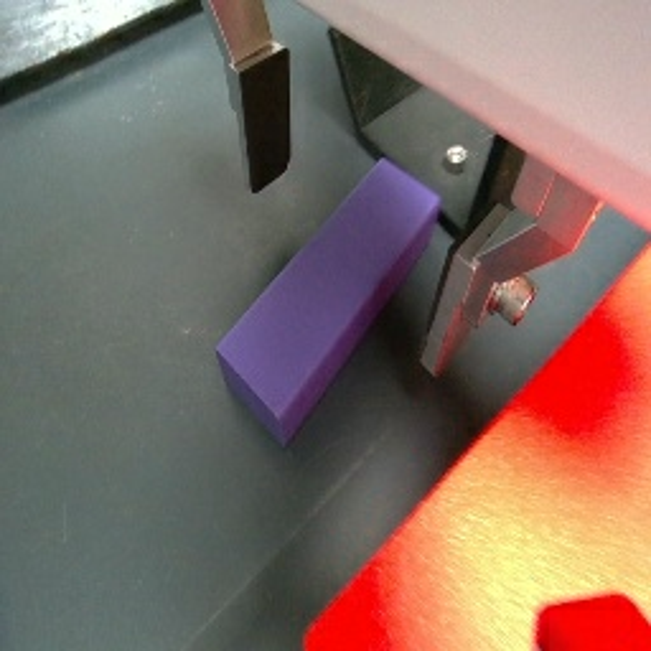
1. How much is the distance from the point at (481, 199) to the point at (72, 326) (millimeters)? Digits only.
177
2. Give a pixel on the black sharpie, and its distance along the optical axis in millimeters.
Not in the image
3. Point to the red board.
(522, 522)
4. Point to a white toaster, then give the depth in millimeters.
Not found
